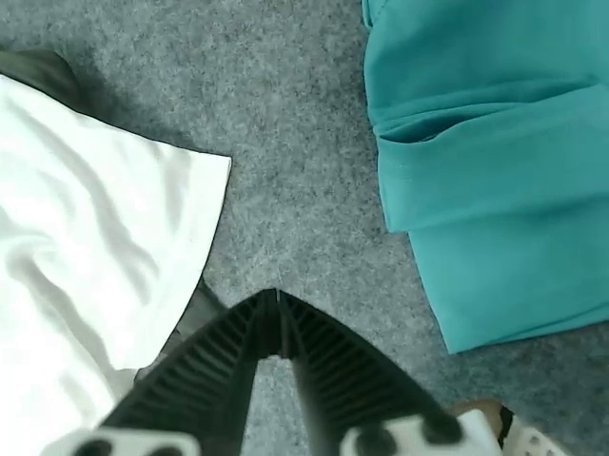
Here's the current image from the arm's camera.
what is distance of the white shirt seen at (86, 237) to the camera
(Unit: millimeters) -> Approximately 226 mm.
Calculate the distance from the spot at pixel (540, 355) to the white shirt seen at (86, 237). (Unit: millimeters) -> Close to 246 mm.
So how far away from us is the spot at pixel (531, 222) in this picture (millimeters)? -> Close to 220 mm.
Estimate the camera's range to the spot at pixel (540, 355). (Unit: millimeters) -> Somewhere near 225 mm.
I'd like the distance from the camera to the spot at pixel (22, 201). (Unit: millimeters) -> I'd estimate 222 mm.
